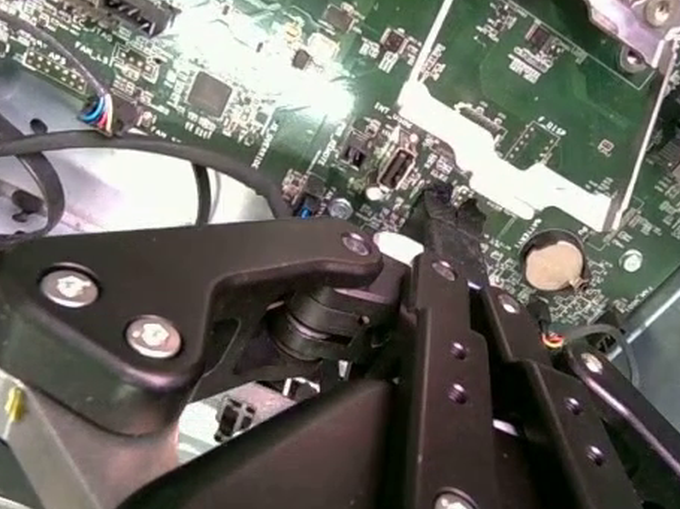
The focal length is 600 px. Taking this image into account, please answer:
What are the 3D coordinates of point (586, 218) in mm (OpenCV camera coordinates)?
(59, -9, 137)

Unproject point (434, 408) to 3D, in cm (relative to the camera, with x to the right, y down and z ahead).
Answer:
(1.2, 2.0, 7.6)

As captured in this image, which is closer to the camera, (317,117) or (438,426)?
(438,426)

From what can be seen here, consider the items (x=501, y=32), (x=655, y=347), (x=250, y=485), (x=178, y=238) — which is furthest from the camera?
(x=655, y=347)

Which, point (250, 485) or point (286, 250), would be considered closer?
point (250, 485)

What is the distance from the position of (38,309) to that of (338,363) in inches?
2.32

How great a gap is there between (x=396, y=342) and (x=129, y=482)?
0.160 ft

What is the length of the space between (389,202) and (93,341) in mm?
137

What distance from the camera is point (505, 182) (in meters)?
0.133

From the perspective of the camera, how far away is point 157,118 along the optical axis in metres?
0.190

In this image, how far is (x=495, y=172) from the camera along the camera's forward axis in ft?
0.435

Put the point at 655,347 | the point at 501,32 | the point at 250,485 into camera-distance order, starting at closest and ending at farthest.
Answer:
the point at 250,485
the point at 501,32
the point at 655,347

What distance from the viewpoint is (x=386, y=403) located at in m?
0.084

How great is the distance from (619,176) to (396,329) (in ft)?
0.380

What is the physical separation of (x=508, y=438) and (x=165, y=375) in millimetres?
53

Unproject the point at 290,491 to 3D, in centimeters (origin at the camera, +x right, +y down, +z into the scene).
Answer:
(-0.5, 2.6, 6.5)

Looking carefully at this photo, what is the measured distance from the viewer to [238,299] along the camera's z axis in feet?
0.306

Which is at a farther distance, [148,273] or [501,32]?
[501,32]

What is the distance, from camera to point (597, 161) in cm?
18.0

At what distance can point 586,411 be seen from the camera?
0.091 m

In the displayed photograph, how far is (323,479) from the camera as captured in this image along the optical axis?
6.8cm

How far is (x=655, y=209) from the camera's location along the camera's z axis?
186 mm

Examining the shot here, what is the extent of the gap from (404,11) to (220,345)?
11.1cm
